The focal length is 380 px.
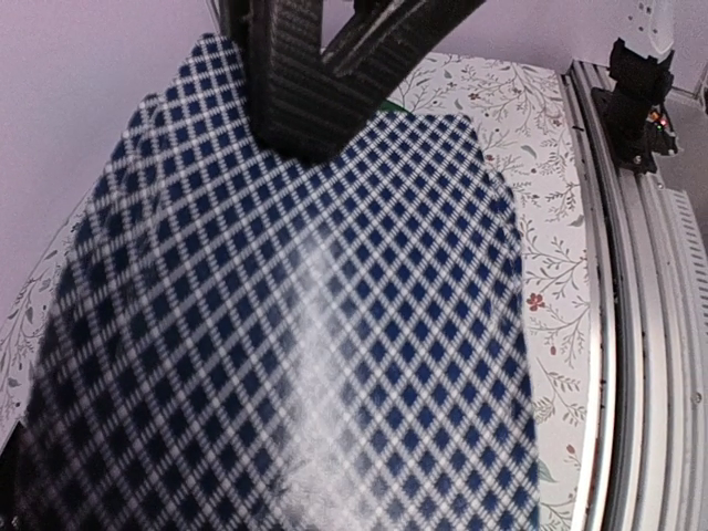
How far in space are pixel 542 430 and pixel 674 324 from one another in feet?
0.606

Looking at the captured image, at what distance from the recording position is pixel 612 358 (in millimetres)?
290

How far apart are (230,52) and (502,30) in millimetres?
703

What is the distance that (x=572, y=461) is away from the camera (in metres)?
0.235

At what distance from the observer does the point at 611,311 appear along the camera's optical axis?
31.9 centimetres

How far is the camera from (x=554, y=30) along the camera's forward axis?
0.535 metres

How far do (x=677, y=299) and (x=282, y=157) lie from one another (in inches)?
16.62

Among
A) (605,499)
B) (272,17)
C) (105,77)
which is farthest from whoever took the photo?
(105,77)

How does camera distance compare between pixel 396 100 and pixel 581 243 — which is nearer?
pixel 581 243

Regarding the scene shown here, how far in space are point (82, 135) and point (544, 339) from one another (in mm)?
676

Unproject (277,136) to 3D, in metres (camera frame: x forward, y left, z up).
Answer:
(0.061, 0.013, 0.021)

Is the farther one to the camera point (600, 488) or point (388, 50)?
point (600, 488)

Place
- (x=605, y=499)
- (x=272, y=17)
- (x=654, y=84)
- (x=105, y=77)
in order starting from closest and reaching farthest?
(x=272, y=17) < (x=605, y=499) < (x=654, y=84) < (x=105, y=77)

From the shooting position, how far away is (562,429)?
25.1 cm

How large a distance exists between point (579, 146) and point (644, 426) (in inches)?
15.08

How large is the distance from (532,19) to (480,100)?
244 millimetres

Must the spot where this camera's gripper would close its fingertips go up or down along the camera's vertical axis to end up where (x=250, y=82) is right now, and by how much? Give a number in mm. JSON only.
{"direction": "up", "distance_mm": 84}

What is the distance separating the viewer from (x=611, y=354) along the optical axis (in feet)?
0.962

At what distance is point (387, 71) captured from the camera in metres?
0.066

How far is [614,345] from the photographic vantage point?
0.976 feet

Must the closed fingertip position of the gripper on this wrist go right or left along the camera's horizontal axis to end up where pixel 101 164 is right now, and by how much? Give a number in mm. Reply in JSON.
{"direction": "left", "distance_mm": 420}

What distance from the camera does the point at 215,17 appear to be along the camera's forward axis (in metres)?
0.685

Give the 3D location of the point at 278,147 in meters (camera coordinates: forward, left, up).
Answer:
(0.063, 0.013, 0.020)

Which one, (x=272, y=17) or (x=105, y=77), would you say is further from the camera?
(x=105, y=77)

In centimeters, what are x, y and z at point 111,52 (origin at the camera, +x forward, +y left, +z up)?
(47.5, 40.0, 34.7)

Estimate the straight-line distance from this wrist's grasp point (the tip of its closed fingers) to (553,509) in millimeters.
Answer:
241

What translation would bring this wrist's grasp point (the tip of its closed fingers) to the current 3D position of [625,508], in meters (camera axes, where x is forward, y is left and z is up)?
(0.108, -0.221, -0.148)
